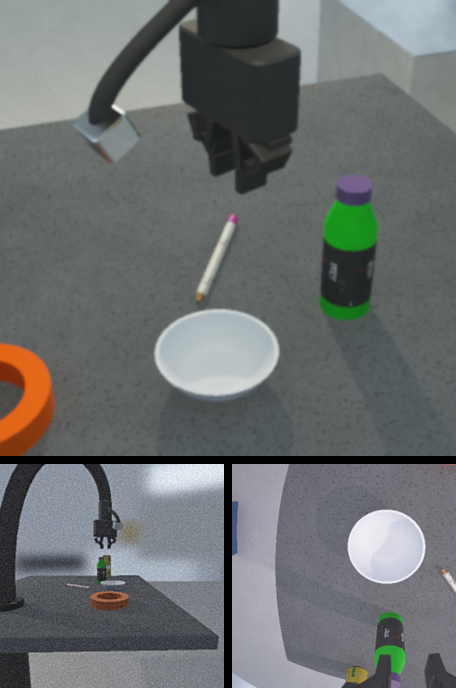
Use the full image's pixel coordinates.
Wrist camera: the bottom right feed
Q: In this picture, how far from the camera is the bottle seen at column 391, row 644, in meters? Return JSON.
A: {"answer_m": 0.217}
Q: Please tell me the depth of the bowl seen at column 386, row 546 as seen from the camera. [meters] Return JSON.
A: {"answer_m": 0.229}
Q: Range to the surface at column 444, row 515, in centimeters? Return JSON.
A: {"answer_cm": 18.8}
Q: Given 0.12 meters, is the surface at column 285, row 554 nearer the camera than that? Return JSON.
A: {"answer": false}
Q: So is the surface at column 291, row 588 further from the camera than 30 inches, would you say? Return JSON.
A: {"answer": false}
